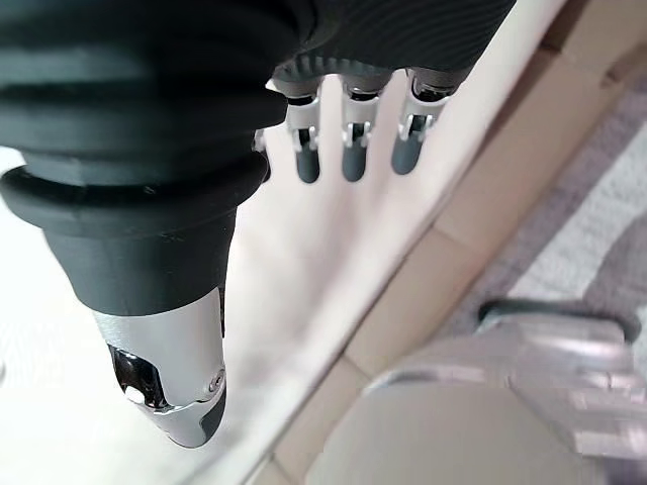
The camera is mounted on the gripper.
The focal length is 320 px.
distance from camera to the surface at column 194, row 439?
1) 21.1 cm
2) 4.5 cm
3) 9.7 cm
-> 3
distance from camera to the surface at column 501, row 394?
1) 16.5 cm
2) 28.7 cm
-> 1
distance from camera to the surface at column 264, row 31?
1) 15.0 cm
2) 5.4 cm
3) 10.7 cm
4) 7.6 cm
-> 2
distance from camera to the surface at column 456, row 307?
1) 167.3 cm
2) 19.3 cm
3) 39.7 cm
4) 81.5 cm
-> 3
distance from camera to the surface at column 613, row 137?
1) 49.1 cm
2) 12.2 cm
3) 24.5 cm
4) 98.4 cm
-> 1
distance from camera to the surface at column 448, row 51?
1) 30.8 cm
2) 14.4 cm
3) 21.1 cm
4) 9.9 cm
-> 4
